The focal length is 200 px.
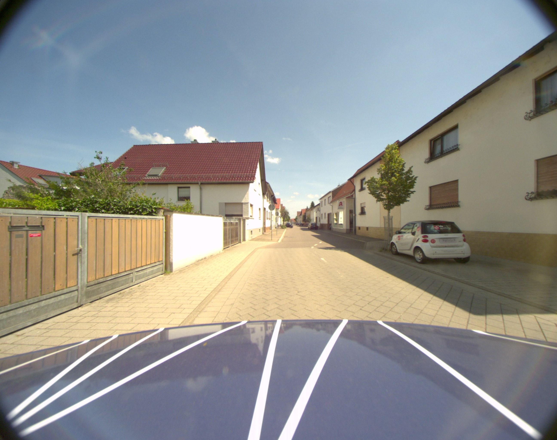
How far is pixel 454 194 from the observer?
9.88 m

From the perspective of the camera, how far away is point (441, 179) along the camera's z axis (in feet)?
34.7

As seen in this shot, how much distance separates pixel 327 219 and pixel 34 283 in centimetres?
4112

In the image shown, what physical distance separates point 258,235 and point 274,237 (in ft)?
6.23

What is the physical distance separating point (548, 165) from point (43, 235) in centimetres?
1281

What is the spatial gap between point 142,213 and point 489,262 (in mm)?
11859

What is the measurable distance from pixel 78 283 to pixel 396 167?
41.4ft

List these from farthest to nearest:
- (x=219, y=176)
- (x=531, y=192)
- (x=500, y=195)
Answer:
(x=219, y=176), (x=500, y=195), (x=531, y=192)

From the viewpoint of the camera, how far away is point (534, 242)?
21.5ft

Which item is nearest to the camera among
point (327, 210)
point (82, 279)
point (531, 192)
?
point (82, 279)

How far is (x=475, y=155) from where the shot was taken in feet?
28.3

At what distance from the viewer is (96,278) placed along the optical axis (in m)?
3.74

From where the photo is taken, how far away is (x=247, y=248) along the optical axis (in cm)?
1238

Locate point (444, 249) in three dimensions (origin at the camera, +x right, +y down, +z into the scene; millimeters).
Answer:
(5683, 946, 6739)

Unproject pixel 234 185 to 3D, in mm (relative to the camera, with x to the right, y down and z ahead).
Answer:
(-3807, -3095, 16579)

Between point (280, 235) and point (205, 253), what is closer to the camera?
point (205, 253)

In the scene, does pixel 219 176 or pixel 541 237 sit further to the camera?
pixel 219 176

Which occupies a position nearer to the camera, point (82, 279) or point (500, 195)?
point (82, 279)

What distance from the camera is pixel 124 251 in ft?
14.3

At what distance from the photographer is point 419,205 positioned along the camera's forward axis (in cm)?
1235

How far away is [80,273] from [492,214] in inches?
511

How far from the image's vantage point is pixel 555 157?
20.0 ft

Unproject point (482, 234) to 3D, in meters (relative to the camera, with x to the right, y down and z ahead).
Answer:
(8.64, 0.51, 8.34)
